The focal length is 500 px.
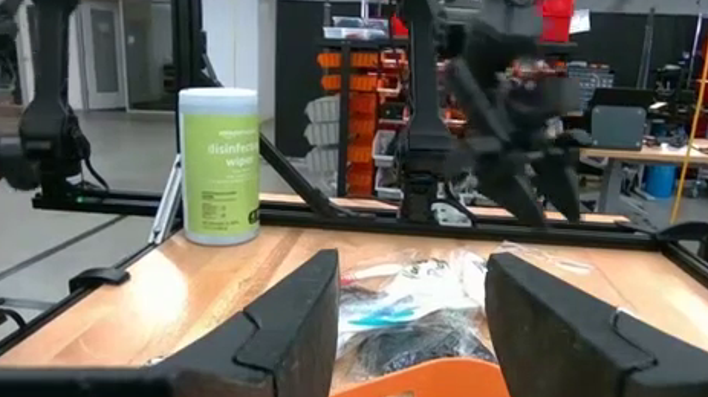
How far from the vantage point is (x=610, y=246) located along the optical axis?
737mm

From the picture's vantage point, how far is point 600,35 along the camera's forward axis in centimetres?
446.5

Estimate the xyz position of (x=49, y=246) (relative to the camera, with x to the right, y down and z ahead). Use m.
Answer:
(-1.696, 0.267, 2.783)

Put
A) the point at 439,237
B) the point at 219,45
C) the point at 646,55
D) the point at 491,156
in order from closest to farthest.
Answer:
1. the point at 491,156
2. the point at 439,237
3. the point at 646,55
4. the point at 219,45

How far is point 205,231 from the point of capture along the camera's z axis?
0.688 m

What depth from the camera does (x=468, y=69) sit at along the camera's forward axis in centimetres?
49.5

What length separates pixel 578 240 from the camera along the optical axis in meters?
0.741

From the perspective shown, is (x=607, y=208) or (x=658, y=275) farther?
(x=607, y=208)

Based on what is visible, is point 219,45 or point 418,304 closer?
point 418,304

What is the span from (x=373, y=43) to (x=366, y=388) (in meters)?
2.367

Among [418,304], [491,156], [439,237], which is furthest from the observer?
[439,237]

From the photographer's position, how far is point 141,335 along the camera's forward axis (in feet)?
1.543

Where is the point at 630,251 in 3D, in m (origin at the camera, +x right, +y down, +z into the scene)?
(0.411, 0.078, 0.728)

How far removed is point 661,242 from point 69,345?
2.504 feet

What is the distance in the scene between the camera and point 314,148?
3.067m

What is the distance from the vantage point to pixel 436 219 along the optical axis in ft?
2.547

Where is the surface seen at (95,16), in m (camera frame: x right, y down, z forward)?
(-2.812, -1.990, 5.344)

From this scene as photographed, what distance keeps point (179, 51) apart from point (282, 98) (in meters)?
3.920

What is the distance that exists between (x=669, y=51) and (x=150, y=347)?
5140 mm

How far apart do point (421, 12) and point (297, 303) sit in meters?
0.717

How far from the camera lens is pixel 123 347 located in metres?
0.450

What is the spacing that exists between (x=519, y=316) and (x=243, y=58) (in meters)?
5.644

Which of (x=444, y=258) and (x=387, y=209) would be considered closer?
(x=444, y=258)
